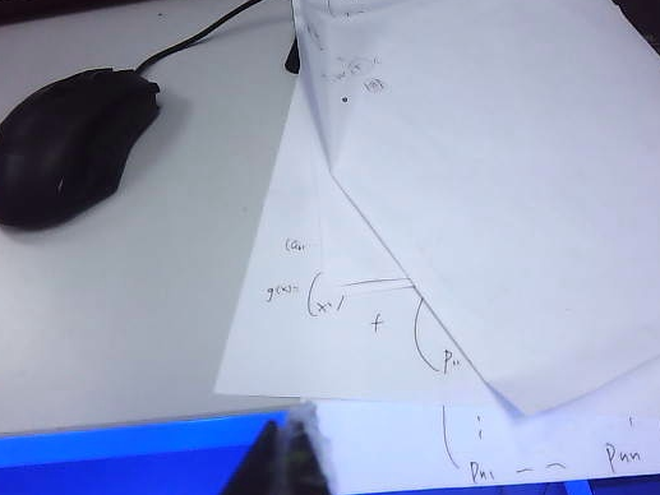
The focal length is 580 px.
> width check, the black mouse vs 3 inches: is it wider
No
> distance camera the black mouse
I need it in inches.
11.1 inches
